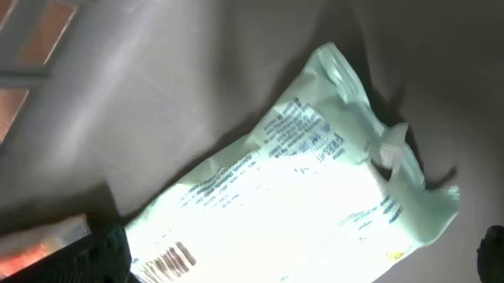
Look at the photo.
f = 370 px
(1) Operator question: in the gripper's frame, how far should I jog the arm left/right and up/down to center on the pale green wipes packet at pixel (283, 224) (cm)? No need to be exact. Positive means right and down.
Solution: -1, 3
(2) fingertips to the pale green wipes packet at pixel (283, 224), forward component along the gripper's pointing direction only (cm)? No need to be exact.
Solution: 4
